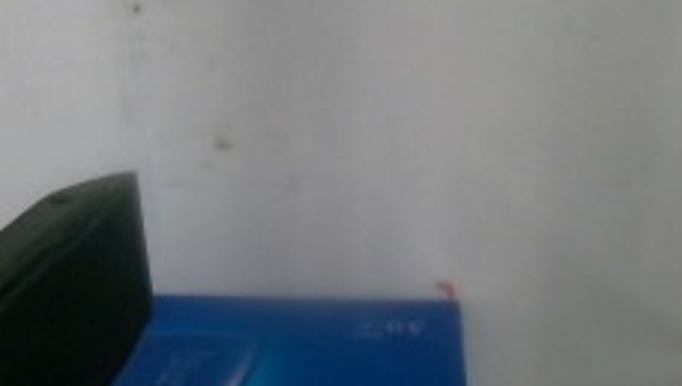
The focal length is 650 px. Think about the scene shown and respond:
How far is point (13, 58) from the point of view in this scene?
32.6 centimetres

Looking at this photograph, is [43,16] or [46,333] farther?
[43,16]

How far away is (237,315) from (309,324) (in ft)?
0.127

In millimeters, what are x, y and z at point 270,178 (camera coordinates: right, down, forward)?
(-35, -8, 331)

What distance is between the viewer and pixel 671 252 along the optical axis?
1.051 feet

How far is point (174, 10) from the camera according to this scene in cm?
30.9

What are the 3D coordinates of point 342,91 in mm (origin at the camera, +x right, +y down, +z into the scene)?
(1, -49, 312)

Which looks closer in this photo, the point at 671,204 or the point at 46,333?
the point at 46,333

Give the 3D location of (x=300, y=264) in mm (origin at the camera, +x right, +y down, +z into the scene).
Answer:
(-21, 37, 346)

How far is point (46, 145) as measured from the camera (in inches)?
13.39

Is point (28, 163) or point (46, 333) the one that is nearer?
point (46, 333)

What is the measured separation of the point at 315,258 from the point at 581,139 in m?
0.147

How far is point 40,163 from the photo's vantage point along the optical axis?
0.344 meters

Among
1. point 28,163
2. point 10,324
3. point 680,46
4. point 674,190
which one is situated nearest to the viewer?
point 10,324

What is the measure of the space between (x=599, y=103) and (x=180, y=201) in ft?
0.703

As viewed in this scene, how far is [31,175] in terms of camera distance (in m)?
0.347

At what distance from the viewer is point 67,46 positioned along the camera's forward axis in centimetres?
32.1

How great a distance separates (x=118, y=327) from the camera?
90 millimetres

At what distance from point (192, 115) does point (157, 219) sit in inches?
2.40

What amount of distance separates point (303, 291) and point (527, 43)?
6.75 inches

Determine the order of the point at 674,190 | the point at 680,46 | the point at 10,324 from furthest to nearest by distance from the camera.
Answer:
1. the point at 674,190
2. the point at 680,46
3. the point at 10,324

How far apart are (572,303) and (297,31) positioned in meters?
0.197

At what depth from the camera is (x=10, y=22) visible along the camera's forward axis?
32.0 cm
